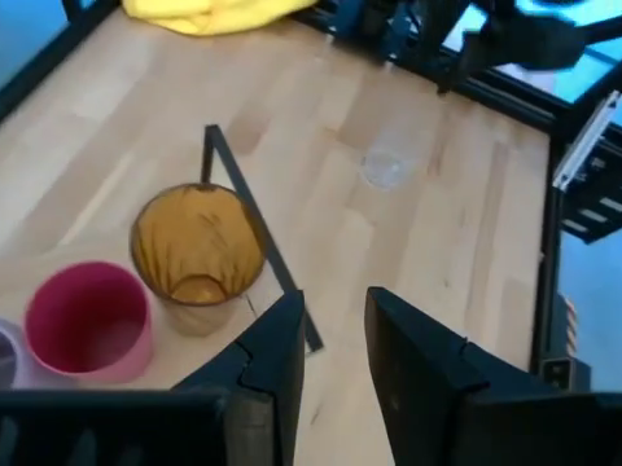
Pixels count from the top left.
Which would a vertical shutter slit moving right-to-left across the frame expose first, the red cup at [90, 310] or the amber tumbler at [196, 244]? the amber tumbler
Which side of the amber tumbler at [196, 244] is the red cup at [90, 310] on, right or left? left
